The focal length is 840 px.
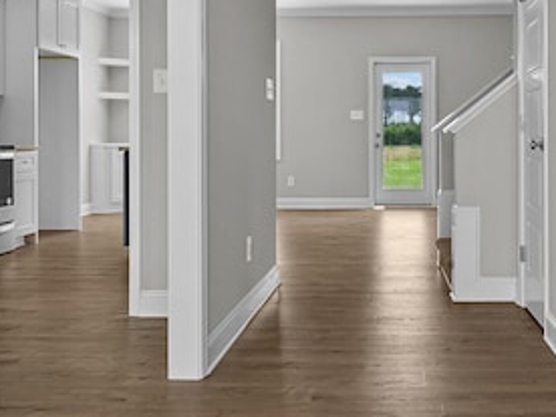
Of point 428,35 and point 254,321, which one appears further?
point 428,35

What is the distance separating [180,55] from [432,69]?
838 centimetres

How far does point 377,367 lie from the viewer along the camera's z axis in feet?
11.2

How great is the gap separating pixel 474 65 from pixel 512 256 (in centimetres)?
684

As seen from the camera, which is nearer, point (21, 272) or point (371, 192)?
point (21, 272)

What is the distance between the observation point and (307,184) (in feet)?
37.4

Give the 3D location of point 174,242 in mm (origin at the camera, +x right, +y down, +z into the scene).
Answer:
(-381, 124, 3233)

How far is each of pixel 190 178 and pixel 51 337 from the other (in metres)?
1.38

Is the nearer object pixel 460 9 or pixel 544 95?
pixel 544 95

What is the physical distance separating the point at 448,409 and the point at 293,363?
823 mm

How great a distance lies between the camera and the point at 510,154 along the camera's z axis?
4.66m

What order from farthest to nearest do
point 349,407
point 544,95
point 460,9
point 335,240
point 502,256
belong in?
point 460,9 > point 335,240 > point 502,256 > point 544,95 > point 349,407

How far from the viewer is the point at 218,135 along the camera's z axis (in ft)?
11.9

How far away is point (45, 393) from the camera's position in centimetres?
323

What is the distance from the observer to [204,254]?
10.8 ft

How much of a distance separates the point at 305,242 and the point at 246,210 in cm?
329

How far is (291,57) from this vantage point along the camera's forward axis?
37.0 feet

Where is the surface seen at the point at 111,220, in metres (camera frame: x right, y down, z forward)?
(-1.85, 0.12, 9.82)

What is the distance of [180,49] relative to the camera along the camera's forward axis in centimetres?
320

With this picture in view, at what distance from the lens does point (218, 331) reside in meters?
3.60

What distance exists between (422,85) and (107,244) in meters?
5.36

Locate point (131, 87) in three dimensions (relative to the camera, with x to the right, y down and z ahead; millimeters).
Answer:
(-794, -669, 4721)

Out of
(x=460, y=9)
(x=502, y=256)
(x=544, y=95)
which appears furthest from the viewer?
(x=460, y=9)
